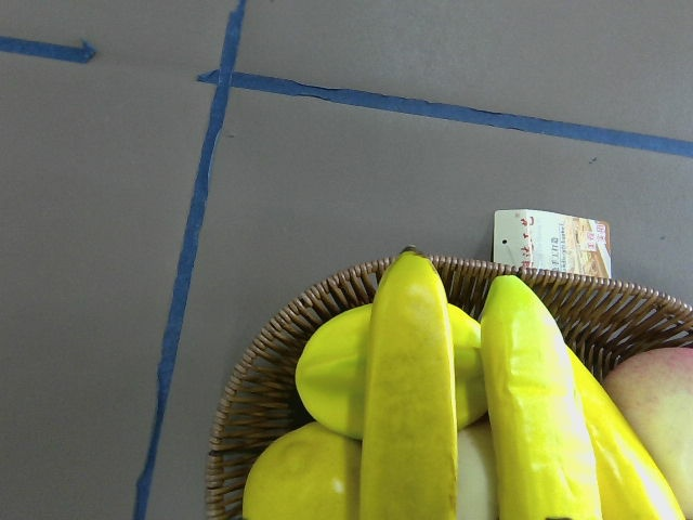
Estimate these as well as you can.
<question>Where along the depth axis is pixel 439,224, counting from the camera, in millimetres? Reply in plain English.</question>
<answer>From where the picture was taken, pixel 439,224 is about 316 millimetres away.</answer>
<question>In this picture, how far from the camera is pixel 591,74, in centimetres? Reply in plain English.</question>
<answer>From the lens, pixel 591,74 is about 32.5 centimetres away.</answer>
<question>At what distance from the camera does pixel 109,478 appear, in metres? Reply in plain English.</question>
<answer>The camera is separated from pixel 109,478 by 0.302 metres.</answer>
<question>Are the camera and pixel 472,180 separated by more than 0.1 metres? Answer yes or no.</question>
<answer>Yes</answer>
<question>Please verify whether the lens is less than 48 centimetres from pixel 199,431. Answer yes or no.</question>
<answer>Yes</answer>
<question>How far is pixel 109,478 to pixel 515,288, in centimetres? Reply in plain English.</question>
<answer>Pixel 109,478 and pixel 515,288 sit about 26.1 centimetres from each other.</answer>
